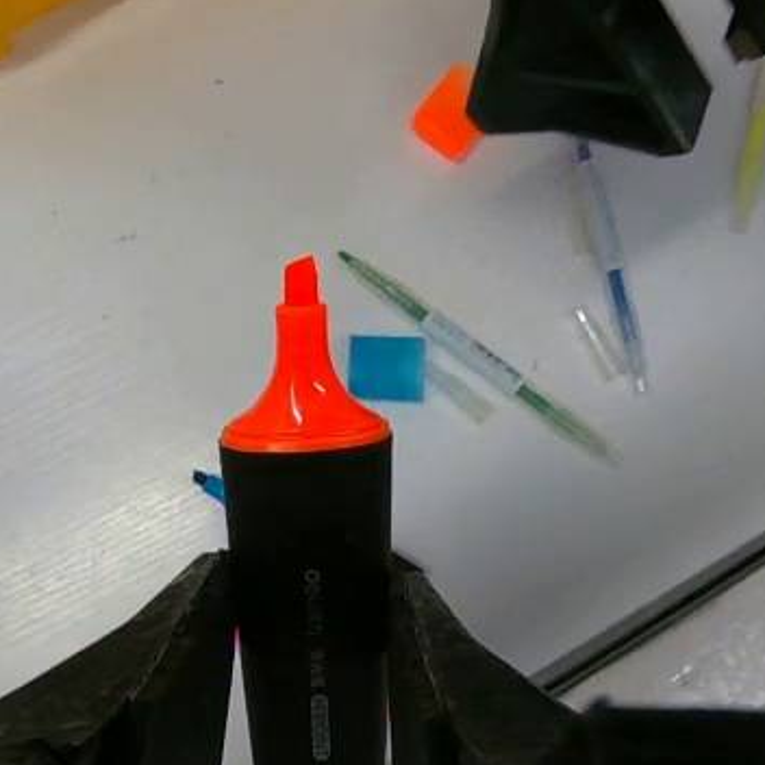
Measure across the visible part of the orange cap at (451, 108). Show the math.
Actual span ≈ 2.7 cm
Opposite edges: (430, 91), (481, 132)
Apparent span = √((481 − 430)² + (132 − 91)²) = 65 px
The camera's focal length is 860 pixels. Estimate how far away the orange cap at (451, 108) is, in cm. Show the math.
Distance from the camera = focal length × actual span ÷ apparent span = 860 × 2.7 ÷ 65 = 35.7 cm
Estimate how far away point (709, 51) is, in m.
0.374
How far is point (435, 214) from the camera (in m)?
0.360
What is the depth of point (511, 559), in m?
0.353
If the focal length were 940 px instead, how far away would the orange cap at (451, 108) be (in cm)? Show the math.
Distance from the camera = focal length × actual span ÷ apparent span = 940 × 2.7 ÷ 65 = 39.0 cm
